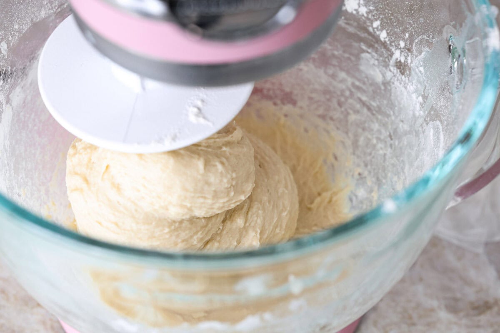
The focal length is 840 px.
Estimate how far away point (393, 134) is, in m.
0.492
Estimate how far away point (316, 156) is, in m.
0.538
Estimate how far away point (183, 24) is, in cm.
30.1
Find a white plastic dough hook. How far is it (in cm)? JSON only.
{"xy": [126, 100], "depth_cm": 37.0}
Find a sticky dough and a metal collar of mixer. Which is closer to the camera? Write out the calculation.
Sticky dough: pixel (184, 194), depth ≈ 41.9 cm
Metal collar of mixer: pixel (210, 69), depth ≈ 31.8 cm
Depths: 31.8 < 41.9
Answer: metal collar of mixer
